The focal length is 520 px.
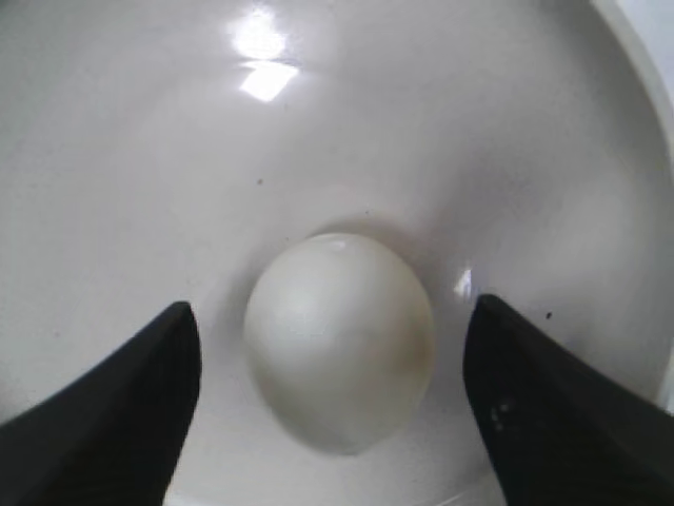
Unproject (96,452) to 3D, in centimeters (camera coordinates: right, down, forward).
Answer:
(-3.3, 3.0, 7.2)

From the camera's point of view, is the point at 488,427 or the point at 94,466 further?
the point at 488,427

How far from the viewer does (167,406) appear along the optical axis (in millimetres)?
102

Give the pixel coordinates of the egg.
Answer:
(340,338)

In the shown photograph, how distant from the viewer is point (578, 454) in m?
0.07

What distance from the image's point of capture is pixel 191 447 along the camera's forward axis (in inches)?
6.35

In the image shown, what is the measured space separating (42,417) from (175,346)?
3.1cm

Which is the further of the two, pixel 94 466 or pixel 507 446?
pixel 507 446

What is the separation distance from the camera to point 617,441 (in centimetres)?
6.7

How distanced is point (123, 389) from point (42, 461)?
0.064ft

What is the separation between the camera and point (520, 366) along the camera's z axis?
0.09 metres

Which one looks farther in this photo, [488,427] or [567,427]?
[488,427]

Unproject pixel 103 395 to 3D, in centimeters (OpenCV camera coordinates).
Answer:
(-3.6, 2.5, 8.0)

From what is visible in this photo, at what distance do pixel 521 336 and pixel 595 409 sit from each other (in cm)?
2.4

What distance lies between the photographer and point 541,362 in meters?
0.09

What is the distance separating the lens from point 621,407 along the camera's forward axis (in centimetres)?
7.7

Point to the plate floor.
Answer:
[157, 169]

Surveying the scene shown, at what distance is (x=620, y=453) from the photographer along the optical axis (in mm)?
65
